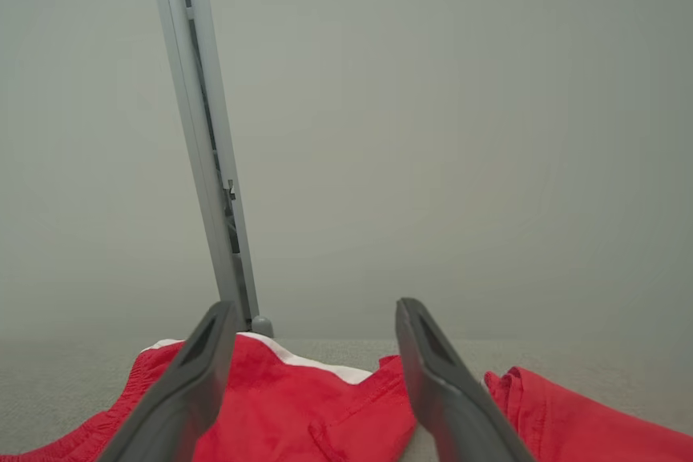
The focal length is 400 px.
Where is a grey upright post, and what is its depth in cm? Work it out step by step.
Location: (207, 158)
Edge pixels: (187, 150), (231, 142)
Apparent span = sqrt((231 - 187)^2 + (150 - 142)^2) = 45 px
Real span ≈ 7.2 cm
Depth = focal length * real span / apparent span = 400 * 7.2 / 45 = 64.0 cm
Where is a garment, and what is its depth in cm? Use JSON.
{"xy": [247, 446], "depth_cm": 25.5}
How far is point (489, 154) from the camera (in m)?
0.551
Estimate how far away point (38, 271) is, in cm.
77.4
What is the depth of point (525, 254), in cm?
59.2
